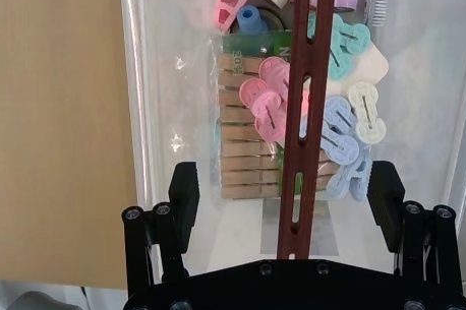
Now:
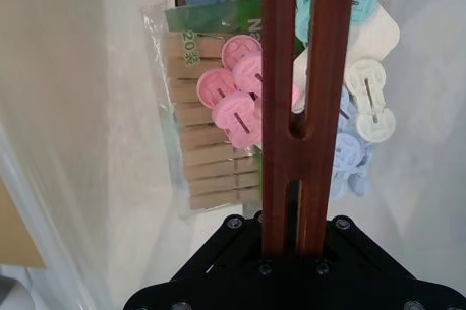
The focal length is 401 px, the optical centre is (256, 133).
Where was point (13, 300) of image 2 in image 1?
out of view
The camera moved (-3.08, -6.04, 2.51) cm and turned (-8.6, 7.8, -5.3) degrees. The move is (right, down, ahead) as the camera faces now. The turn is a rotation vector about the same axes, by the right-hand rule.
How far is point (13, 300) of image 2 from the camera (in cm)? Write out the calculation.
Match in image 1: out of view, so can't triangulate
Depth ≈ 50.1 cm
